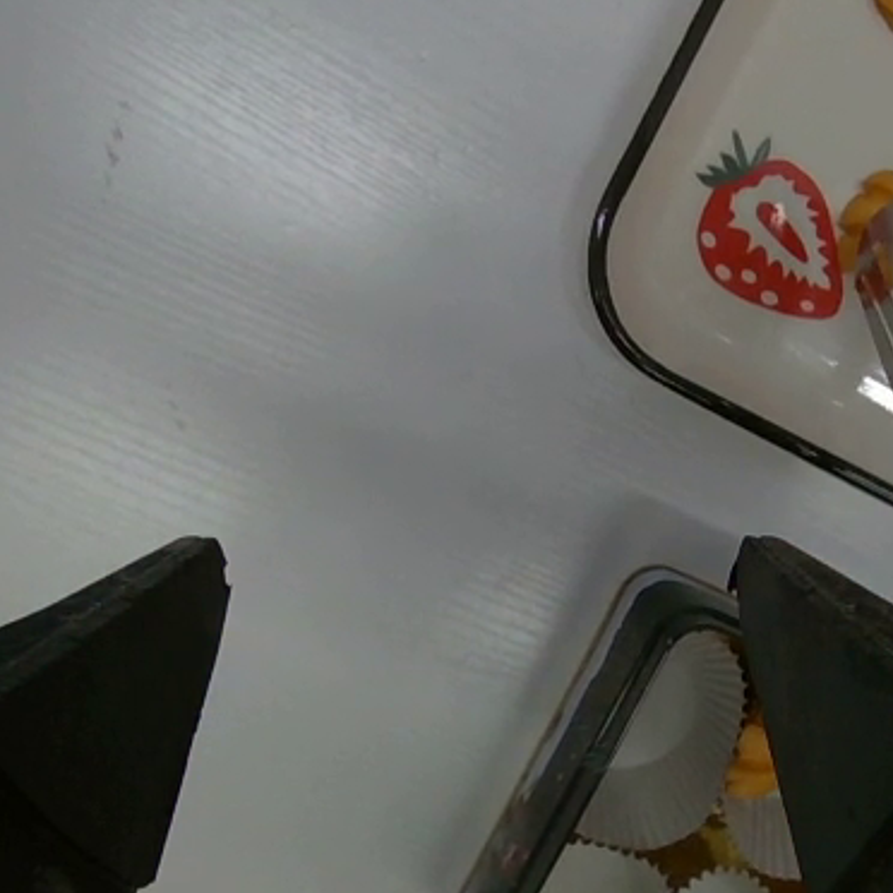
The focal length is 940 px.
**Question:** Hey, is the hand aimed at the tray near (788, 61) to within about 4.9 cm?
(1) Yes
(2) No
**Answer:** 2

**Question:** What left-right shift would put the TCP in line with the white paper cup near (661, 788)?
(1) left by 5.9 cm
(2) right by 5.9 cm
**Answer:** 2

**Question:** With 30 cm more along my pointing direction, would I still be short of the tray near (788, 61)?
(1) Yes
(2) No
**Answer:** 2

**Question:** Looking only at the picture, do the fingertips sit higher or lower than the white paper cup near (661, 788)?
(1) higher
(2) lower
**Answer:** 1

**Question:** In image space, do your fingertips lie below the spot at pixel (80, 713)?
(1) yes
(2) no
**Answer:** 2

